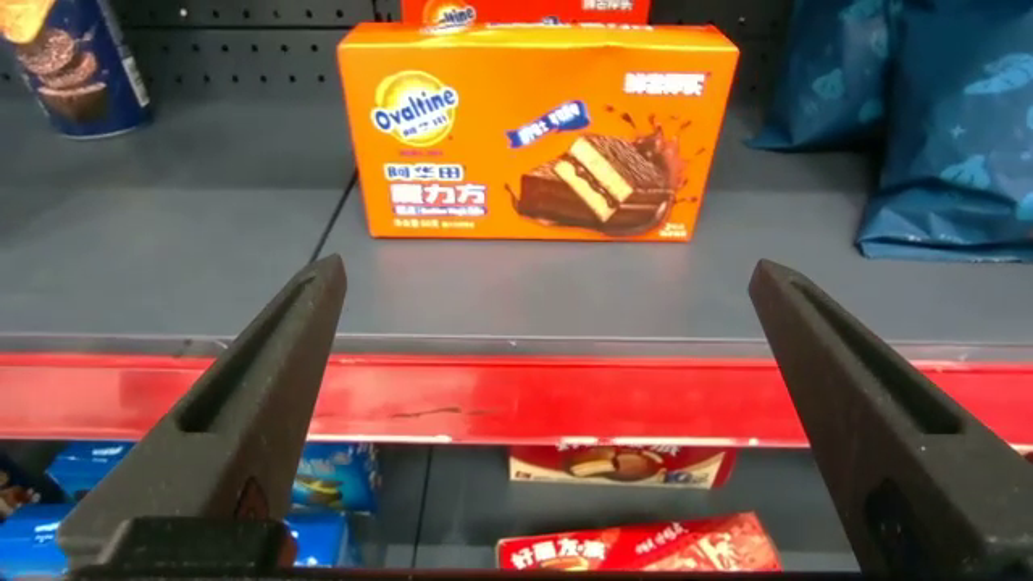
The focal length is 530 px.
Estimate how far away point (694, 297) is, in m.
0.271
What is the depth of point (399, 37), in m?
0.260
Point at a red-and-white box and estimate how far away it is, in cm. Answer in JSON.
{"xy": [719, 546], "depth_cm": 49.3}
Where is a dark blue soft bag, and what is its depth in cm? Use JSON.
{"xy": [948, 212], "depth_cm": 28.5}
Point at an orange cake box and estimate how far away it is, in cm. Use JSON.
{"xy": [536, 128], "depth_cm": 27.1}
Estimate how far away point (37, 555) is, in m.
0.457
